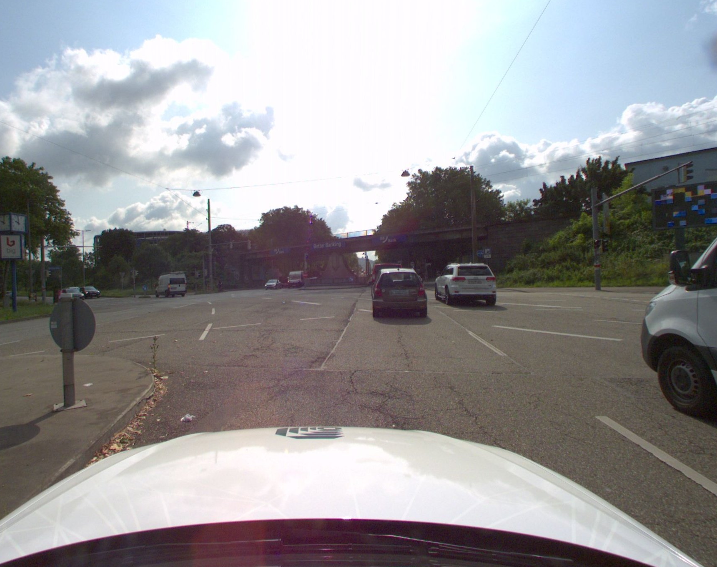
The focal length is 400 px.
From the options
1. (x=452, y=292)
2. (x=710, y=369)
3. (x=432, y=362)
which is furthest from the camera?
(x=452, y=292)

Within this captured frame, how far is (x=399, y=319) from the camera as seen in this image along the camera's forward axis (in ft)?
44.8

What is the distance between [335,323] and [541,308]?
905 cm

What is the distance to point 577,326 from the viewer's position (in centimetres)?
1194

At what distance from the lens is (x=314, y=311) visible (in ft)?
53.9

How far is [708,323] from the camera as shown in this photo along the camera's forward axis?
4.27 metres

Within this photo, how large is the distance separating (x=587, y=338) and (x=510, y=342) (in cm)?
180

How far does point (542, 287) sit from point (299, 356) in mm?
29650

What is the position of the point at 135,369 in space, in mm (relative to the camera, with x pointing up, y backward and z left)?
(-1405, -6233, 3701)

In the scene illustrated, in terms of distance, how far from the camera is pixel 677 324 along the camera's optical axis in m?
4.64

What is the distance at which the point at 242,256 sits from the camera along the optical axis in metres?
72.9

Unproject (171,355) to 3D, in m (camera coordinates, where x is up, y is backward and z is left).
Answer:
(-1.51, -8.14, 4.02)

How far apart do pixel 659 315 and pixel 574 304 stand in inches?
581

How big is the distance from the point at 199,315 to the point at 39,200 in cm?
3579

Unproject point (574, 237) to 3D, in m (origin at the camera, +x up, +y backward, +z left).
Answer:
(4.04, -38.06, -18.26)

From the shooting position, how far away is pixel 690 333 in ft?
14.6

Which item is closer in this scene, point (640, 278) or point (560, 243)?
point (640, 278)

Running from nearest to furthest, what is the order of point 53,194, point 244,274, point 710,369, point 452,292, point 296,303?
point 710,369
point 452,292
point 296,303
point 53,194
point 244,274

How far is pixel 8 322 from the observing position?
16092 mm

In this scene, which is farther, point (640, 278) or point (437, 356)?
point (437, 356)

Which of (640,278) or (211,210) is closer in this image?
(640,278)

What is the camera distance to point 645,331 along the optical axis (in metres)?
5.09

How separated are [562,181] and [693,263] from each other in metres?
64.8
